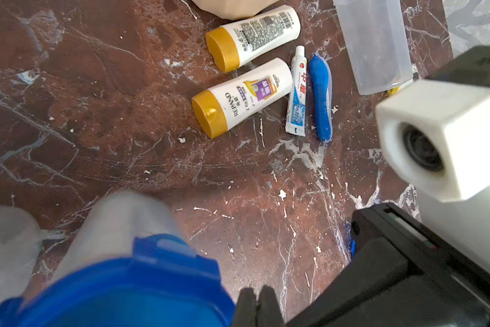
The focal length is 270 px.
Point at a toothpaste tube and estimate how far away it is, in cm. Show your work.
Pixel: (296, 101)
Edge pixels: (295, 134), (298, 46)
Size in the image = √((298 − 295)² + (134 − 46)²) = 88 px
Actual size ≈ 10.6 cm
Distance = focal length × actual size ÷ size in the image = 270 × 10.6 ÷ 88 = 32.5 cm
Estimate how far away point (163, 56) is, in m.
0.258
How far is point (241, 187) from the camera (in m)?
0.284
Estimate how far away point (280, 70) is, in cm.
29.9
